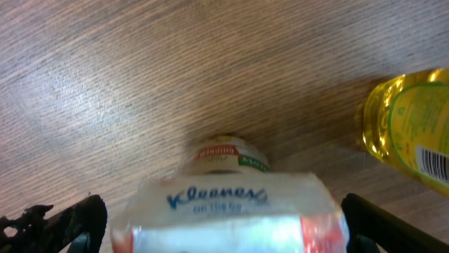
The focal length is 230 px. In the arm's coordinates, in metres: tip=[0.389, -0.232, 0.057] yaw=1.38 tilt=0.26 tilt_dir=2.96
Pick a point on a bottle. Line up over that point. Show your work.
Bottle: pixel (405, 108)
Spot straight below the gripper: (224, 155)
Offset right in the picture ≈ 0.095 m
Offset up in the picture ≈ 0.039 m
Picture right, in the arm's axes = (cos(yaw), sin(yaw)) = (cos(1.38), sin(1.38)) = (0.190, 0.982)
Picture up, in the arm's axes = (-sin(yaw), cos(yaw)) = (-0.982, 0.190)
Move = offset right × picture right + offset up × picture up = 0.095 × (0.190, 0.982) + 0.039 × (-0.982, 0.190) = (-0.020, 0.101) m
Target = tip + move = (0.389, -0.232) + (-0.020, 0.101) = (0.369, -0.131) m
Length of the move = √((-0.020)² + 0.101²) = 0.103 m
Lined up to begin with (within 0.02 m)? 0.103 ≥ 0.02, so no
